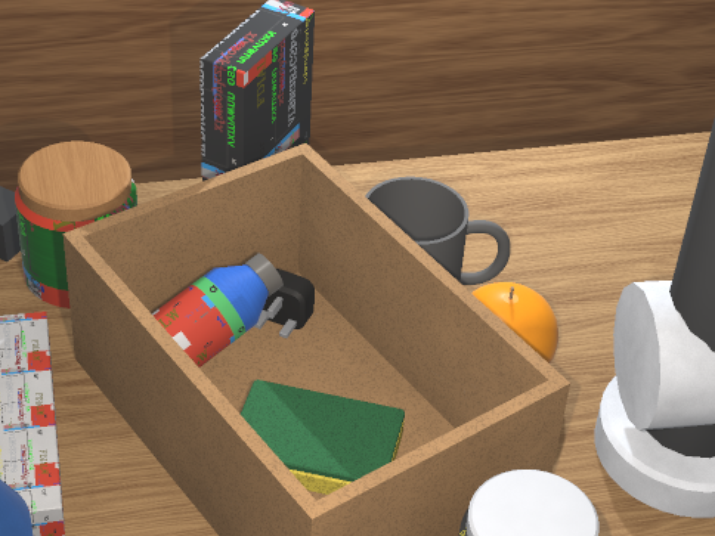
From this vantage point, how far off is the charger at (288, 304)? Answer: ~1145 mm
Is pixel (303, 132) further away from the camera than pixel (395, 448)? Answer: yes
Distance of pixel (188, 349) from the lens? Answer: ~1081 mm
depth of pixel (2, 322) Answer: ~1108 mm
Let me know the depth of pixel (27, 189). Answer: ~1116 mm
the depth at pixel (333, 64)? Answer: ~1539 mm
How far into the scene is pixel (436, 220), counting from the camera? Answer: ~1189 mm
